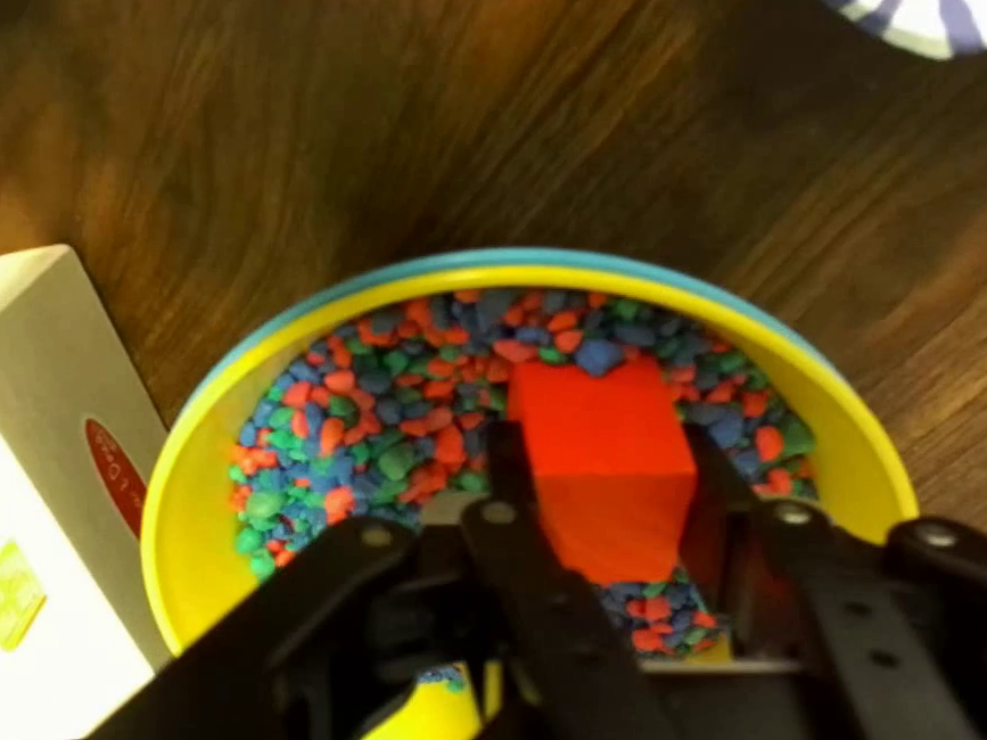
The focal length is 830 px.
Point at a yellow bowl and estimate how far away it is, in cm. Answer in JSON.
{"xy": [194, 569], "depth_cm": 21.1}
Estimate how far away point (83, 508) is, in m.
0.216
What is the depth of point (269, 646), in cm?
9.5
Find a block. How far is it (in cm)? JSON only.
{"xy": [609, 453], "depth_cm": 15.4}
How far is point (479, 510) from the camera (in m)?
0.127
